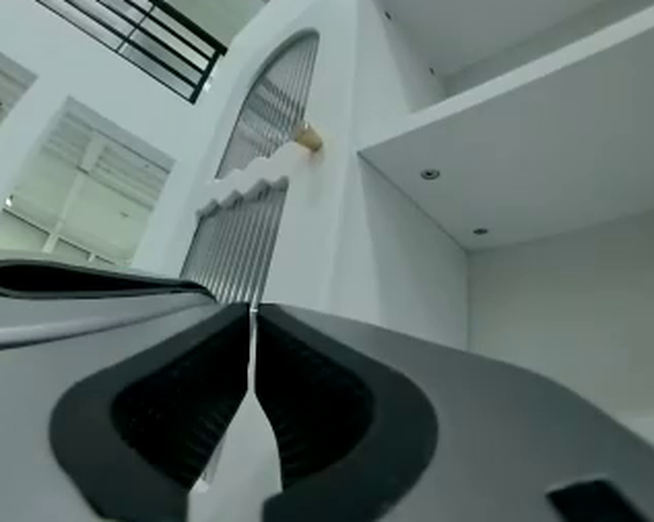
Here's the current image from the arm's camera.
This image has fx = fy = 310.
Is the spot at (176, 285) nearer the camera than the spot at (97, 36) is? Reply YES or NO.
YES

